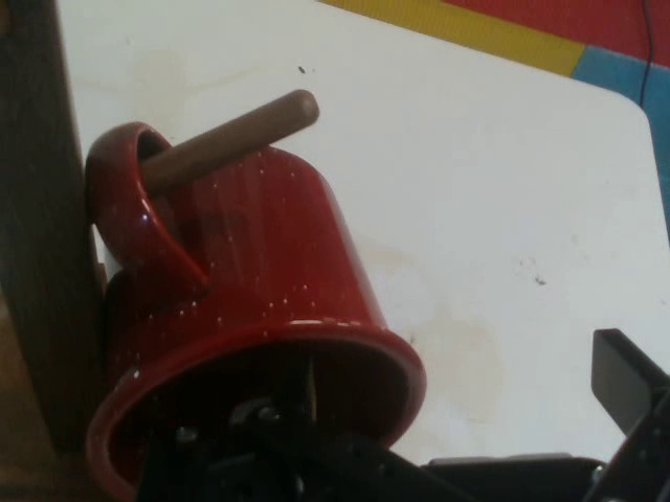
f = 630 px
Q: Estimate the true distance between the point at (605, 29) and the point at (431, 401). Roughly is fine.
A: Roughly 23 in
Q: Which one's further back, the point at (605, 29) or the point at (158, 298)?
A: The point at (605, 29)
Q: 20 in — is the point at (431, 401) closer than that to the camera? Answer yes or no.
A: Yes
